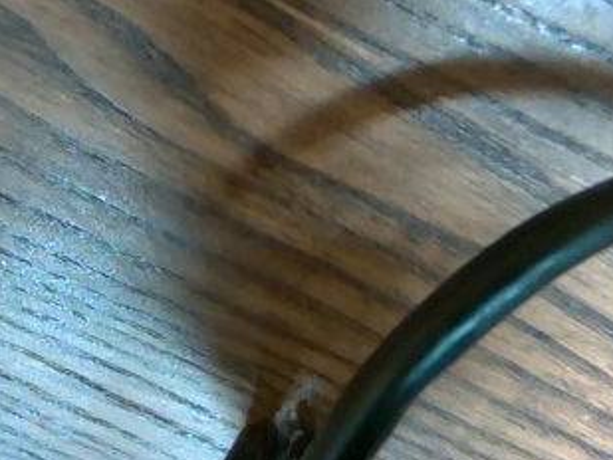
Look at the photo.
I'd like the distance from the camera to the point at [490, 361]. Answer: roughly 3.5 inches
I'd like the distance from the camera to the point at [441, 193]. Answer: roughly 3.0 inches
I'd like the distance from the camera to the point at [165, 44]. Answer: roughly 2.7 inches
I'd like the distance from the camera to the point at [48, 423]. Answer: roughly 3.7 inches
